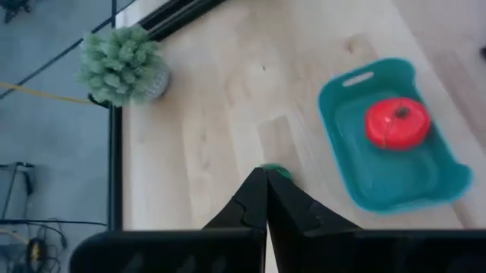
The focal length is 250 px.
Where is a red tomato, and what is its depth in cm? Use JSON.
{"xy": [397, 117], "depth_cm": 24.5}
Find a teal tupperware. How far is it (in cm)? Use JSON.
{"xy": [397, 181], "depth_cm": 27.7}
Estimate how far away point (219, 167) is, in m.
0.392
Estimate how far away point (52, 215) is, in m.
2.045
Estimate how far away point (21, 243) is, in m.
2.108
